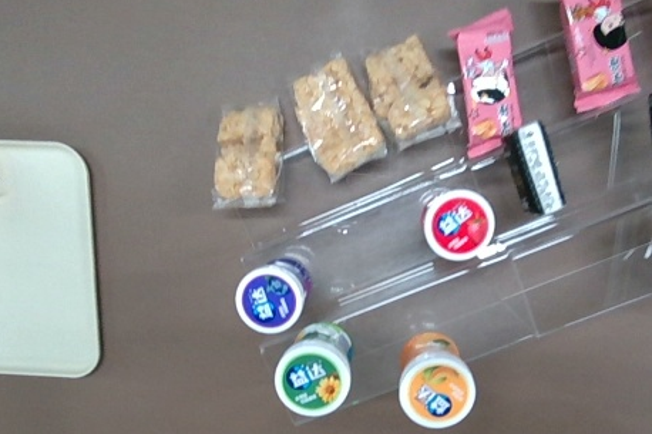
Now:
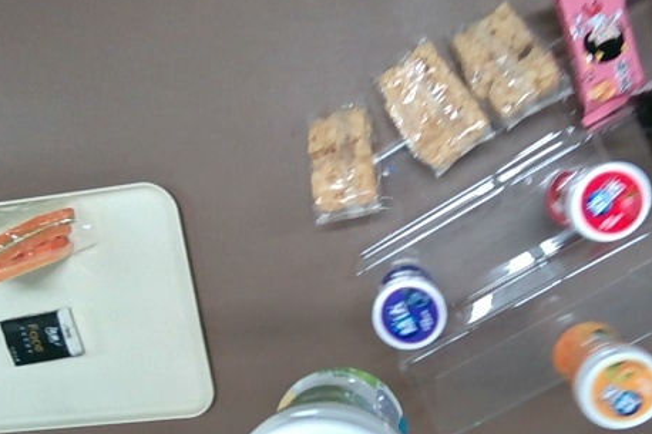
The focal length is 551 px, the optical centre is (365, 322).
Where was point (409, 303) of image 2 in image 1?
[269, 290]
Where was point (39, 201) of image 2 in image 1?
out of view
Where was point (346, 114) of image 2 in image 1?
[258, 111]
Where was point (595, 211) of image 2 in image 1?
[445, 231]
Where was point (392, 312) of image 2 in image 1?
[253, 295]
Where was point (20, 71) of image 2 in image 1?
out of view
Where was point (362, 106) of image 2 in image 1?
[274, 106]
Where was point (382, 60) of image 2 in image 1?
[299, 67]
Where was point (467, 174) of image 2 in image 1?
[364, 184]
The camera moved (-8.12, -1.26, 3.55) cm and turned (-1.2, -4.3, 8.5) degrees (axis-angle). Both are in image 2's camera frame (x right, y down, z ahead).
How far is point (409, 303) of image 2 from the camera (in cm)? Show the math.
Match in image 1: (269, 290)
Lens distortion: small
Without the rotation = (269, 290) rotated by (1.2, 4.3, -8.5) degrees = (306, 290)
Parallax in x = 306 - 409 = -103 px
Pixels from centre = 306 - 365 = -59 px
Depth = (focal length * move right - pixels from centre * move ahead) / parallax = (551 * (-8.12) - (-59) * 3.55) / (-103) = (-4474.12 - (-209.45)) / (-103) = -4264.67 / (-103) = 41.4 cm
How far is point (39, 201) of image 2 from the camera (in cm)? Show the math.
Match in image 1: out of view, so can't triangulate
Estimated depth ≈ 58.1 cm
